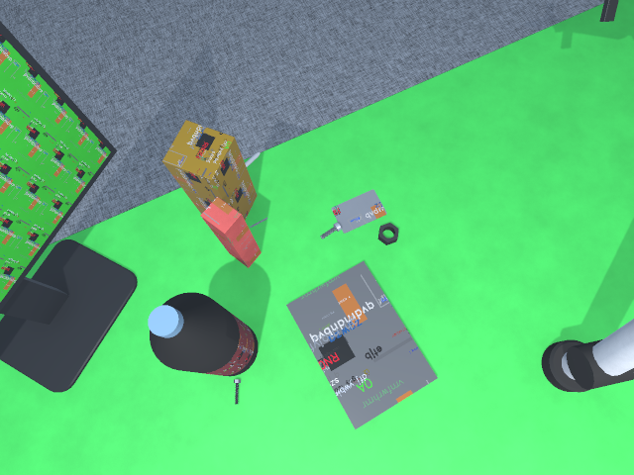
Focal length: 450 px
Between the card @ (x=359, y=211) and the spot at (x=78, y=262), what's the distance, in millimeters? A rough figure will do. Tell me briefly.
Around 494 mm.
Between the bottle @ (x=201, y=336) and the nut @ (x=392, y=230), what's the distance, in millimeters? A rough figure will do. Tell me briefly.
Around 410 mm.
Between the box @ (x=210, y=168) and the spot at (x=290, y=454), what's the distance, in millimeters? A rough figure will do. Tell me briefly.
Around 439 mm.
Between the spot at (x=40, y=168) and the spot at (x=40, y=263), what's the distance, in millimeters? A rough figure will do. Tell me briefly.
Around 286 mm.
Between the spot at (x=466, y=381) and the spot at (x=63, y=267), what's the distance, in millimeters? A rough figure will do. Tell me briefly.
Around 694 mm.
